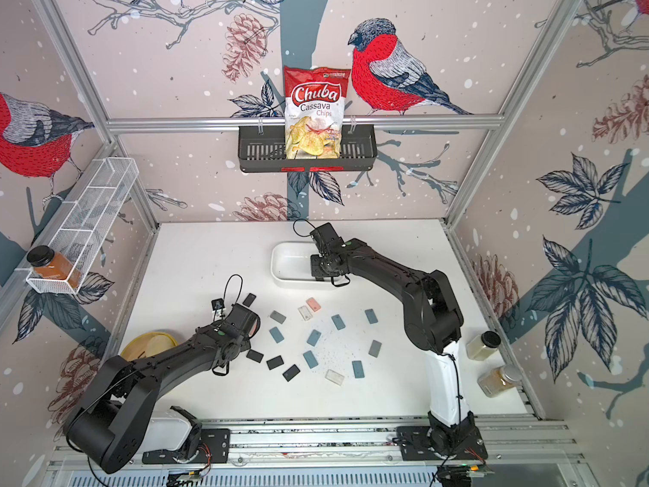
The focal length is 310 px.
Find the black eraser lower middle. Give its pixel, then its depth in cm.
(272, 364), 87.3 cm
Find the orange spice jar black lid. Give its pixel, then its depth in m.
(47, 264), 0.607 m
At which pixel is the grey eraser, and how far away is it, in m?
(278, 317), 0.969 m
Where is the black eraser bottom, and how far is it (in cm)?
(289, 373), 85.6 cm
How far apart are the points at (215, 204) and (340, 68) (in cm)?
65.0
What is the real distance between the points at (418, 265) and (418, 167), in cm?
35.4
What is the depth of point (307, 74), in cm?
85.6
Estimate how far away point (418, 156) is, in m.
1.09
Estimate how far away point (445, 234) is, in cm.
120.1
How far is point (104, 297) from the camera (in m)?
0.96
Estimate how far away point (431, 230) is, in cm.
121.5
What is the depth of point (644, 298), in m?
0.60
